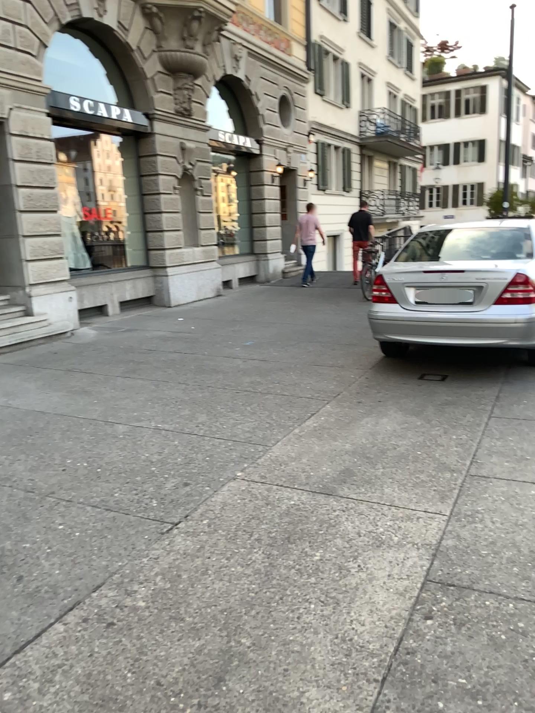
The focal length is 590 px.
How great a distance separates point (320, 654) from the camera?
2.05 metres

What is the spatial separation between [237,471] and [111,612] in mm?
1379

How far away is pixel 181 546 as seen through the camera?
2.77m

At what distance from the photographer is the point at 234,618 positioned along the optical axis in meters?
2.26

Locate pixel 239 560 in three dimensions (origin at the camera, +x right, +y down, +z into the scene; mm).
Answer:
(-129, 917, 2643)

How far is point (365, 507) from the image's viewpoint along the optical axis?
3068 millimetres

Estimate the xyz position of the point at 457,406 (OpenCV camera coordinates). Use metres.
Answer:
(1.46, 0.40, 4.59)

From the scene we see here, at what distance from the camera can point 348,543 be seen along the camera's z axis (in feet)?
8.95

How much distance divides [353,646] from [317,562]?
53 centimetres

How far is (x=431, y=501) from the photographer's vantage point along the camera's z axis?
3.09 metres

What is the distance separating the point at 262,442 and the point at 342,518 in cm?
117

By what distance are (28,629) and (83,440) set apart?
2010 millimetres

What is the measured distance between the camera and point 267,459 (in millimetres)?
3750

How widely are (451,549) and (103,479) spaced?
6.62ft

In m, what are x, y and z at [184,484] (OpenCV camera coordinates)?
(-0.49, 0.75, 3.43)

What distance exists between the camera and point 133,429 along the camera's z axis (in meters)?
4.36

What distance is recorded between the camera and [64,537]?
2887 millimetres

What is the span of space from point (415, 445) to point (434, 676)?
2038 mm
